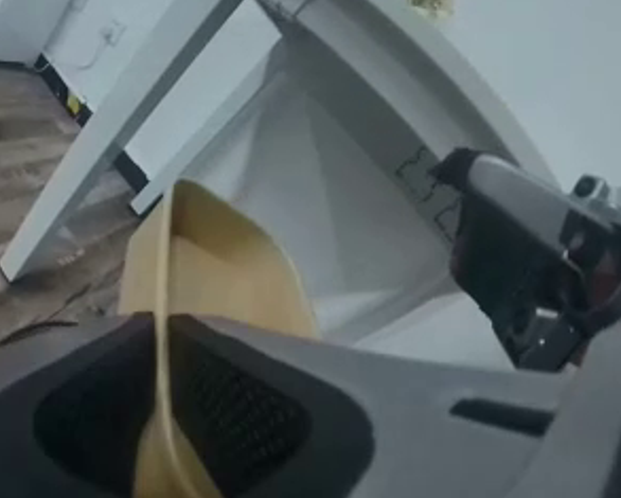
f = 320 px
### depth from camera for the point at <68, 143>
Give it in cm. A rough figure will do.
78 centimeters.

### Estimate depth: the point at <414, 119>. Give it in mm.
304 millimeters.

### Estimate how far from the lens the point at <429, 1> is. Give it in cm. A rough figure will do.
61 centimeters.

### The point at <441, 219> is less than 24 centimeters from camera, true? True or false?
False.

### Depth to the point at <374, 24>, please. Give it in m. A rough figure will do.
0.26 meters.

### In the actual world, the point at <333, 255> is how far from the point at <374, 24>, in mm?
755 millimeters.

